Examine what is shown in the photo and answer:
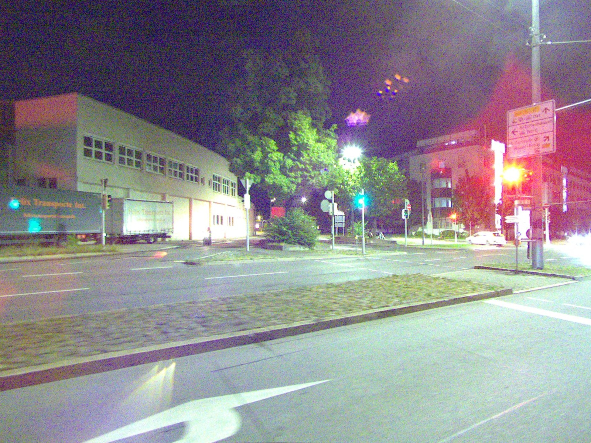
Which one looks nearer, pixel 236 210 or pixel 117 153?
pixel 117 153

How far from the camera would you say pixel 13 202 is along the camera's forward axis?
820 inches

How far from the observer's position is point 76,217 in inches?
972

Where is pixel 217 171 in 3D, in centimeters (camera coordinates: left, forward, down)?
(1132, 5182, -694)

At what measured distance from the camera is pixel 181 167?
42197mm

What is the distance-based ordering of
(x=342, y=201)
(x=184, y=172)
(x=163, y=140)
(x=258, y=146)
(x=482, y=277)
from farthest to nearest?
(x=342, y=201), (x=184, y=172), (x=163, y=140), (x=258, y=146), (x=482, y=277)

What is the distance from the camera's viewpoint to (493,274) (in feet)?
38.0

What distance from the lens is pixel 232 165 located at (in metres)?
26.7

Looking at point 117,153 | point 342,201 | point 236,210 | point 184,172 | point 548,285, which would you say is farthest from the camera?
point 236,210

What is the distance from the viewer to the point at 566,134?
13.0 m

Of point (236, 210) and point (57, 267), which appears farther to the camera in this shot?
point (236, 210)

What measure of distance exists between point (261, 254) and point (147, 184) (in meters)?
22.7

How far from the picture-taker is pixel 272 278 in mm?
10026

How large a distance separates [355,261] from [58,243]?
16.8m

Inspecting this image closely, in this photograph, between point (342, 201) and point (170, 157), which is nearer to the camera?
point (170, 157)

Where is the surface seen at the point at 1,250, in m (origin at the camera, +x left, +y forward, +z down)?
(14.50, 17.30, 1.38)

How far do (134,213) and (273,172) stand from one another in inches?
548

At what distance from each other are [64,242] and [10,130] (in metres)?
17.2

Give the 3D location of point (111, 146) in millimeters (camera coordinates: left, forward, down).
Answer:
(16263, 31525, -6365)

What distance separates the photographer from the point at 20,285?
8.00 m

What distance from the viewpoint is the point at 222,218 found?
54.8 metres

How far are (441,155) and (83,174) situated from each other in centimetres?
6233

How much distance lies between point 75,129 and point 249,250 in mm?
18049
